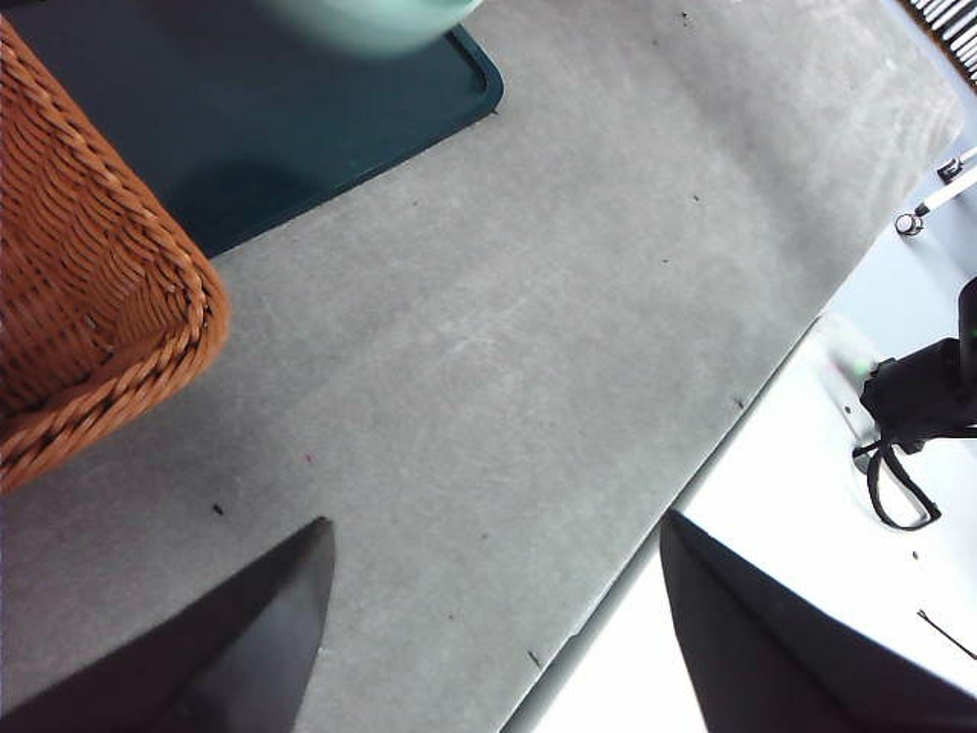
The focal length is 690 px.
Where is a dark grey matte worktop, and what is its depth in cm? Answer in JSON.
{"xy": [504, 350], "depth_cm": 38.6}
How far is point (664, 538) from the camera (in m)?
0.121
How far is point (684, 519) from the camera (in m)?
0.121
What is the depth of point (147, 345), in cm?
25.7
